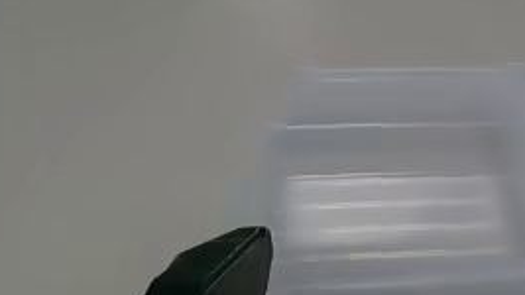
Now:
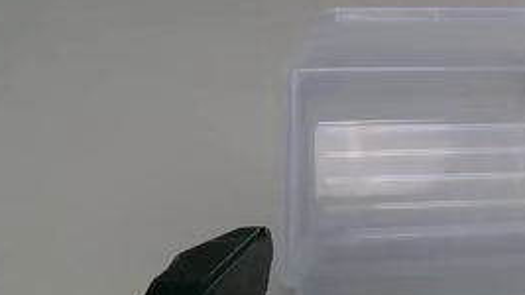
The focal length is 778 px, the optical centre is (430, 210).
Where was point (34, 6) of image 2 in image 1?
[18, 70]
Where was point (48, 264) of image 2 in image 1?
out of view
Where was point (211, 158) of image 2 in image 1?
[189, 213]
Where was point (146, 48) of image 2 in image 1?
[126, 109]
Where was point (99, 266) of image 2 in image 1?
out of view
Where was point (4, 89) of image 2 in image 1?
out of view
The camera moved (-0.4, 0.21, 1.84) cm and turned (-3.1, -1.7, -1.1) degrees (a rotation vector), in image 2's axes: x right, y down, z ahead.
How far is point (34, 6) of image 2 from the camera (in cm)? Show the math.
Same point in image 1: (18, 70)
Lens distortion: small
With the camera's turn undone = (18, 70) rotated by (3.1, 1.7, 1.1) degrees = (46, 21)
Disparity in y = 21 - 6 = 15 px
Pixels from centre = 21 - 210 = -189 px
Depth = (focal length * move down - pixels from centre * move ahead) / disparity = (778 * 0.21 - (-189) * 1.84) / 15 = (163.38 - (-347.76)) / 15 = 511.14 / 15 = 34.1 cm
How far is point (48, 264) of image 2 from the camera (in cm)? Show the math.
Same point in image 1: out of view, so can't triangulate
Depth: about 24.5 cm
